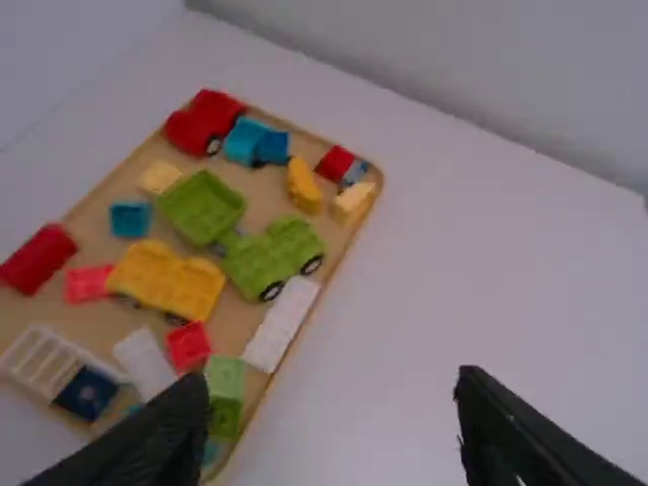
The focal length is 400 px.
Which side of the pale yellow block @ x=160, y=179, right or left, should a spoon go if it must sit between the pale yellow block @ x=160, y=179 and the orange-yellow curved block @ x=303, y=187 in the picture?
A: right
B: left
A: right
So that the arms' paths don't cross, which object should the right-hand arm in the image handle, the pale yellow block @ x=160, y=179 or the orange-yellow curved block @ x=303, y=187?
A: the pale yellow block
B: the orange-yellow curved block
B: the orange-yellow curved block
